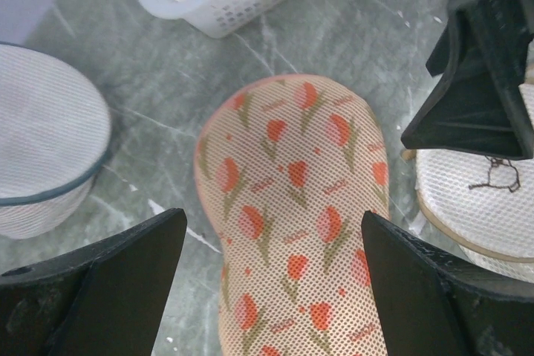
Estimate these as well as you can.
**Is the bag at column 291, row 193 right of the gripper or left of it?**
Right.

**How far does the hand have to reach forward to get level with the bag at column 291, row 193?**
Around 9.3 cm.

